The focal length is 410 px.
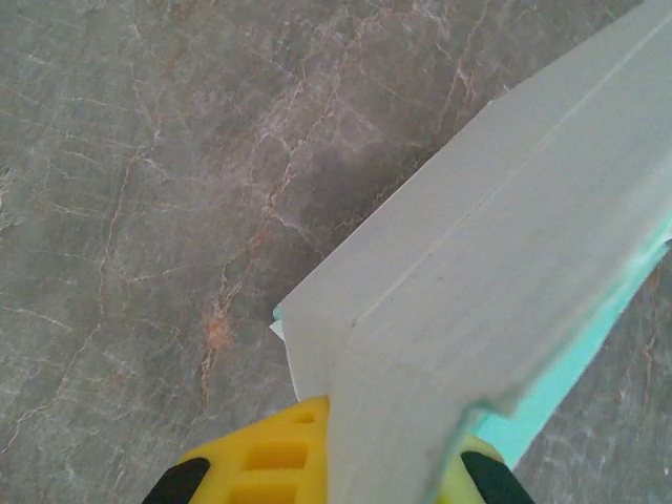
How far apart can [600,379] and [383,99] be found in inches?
8.69

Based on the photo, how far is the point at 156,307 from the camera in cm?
18.5

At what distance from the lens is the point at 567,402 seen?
0.252 metres

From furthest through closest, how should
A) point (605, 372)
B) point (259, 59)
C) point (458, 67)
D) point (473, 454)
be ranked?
point (605, 372) → point (458, 67) → point (259, 59) → point (473, 454)

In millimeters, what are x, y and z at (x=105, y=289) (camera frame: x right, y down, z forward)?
(-98, 16, 179)

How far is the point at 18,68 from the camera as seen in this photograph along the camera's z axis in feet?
0.568

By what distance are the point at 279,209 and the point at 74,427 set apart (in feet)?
0.428

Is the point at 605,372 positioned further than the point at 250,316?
Yes

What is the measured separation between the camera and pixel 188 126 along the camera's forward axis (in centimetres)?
19.3

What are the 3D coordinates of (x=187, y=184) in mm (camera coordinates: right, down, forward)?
(-67, -32, 192)

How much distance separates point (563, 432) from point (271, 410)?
0.181 meters

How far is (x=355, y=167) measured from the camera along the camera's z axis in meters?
0.217

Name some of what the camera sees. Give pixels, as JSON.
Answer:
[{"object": "paper box", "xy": [494, 273]}]

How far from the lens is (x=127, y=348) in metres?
0.181

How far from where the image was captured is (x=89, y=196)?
0.179 metres

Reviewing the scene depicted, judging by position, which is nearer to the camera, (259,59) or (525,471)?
(259,59)

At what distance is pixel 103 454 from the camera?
17.6cm

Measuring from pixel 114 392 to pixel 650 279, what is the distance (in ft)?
1.080
